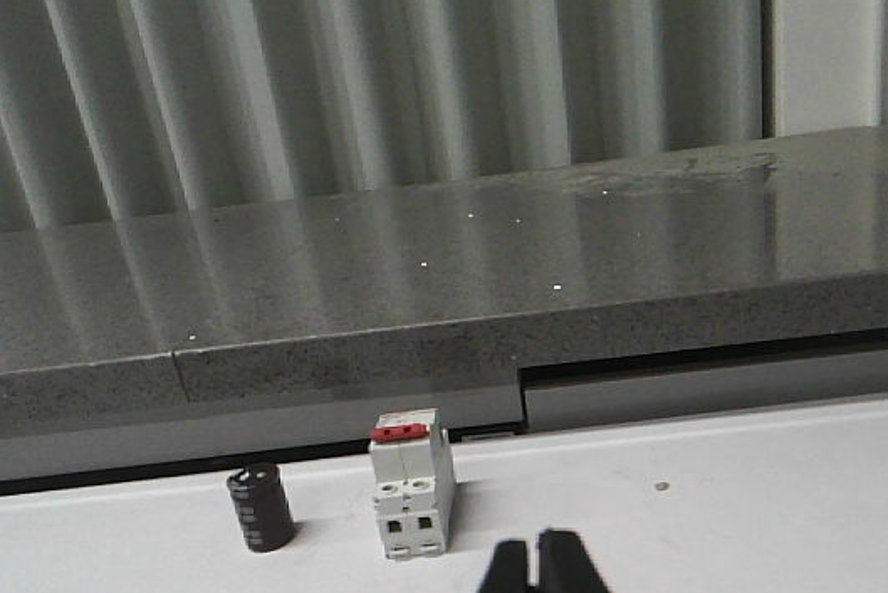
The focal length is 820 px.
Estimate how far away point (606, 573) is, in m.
0.440
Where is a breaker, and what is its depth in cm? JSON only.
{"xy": [410, 444], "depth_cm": 46.6}
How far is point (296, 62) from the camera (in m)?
1.066
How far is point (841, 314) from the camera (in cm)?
54.9
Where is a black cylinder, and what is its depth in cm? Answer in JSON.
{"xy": [257, 494], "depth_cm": 48.8}
